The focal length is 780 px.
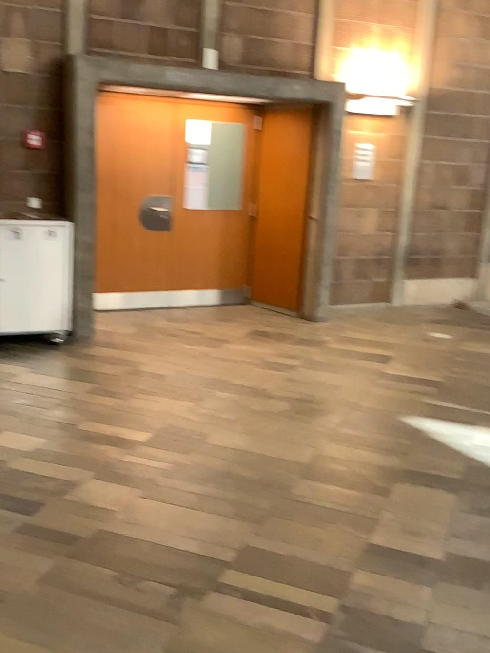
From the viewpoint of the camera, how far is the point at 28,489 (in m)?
3.56

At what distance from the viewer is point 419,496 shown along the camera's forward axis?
12.3 ft

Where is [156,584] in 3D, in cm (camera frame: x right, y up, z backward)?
(-33, -95, -284)

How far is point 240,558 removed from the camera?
121 inches

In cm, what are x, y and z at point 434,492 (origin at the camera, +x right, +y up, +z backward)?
(92, -81, -380)

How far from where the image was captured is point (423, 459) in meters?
4.22

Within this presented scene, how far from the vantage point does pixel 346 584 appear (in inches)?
116

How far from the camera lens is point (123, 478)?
12.3 ft

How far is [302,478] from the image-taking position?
389cm

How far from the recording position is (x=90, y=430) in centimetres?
437

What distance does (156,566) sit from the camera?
2.96 meters

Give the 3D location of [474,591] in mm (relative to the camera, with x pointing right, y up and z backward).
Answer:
(866, -1002, -2958)
